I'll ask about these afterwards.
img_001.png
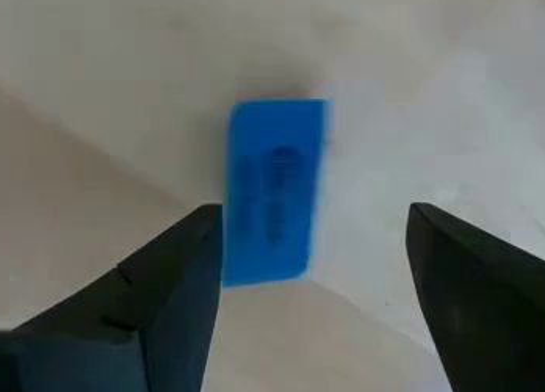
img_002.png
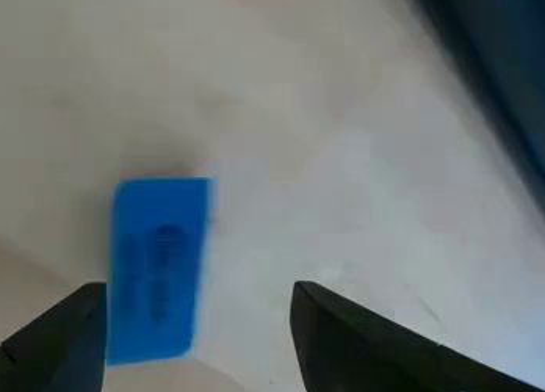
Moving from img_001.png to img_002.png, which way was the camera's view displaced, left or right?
Right
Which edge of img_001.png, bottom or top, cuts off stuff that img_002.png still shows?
Top
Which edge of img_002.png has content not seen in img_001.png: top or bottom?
Top
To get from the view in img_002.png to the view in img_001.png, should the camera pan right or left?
Left
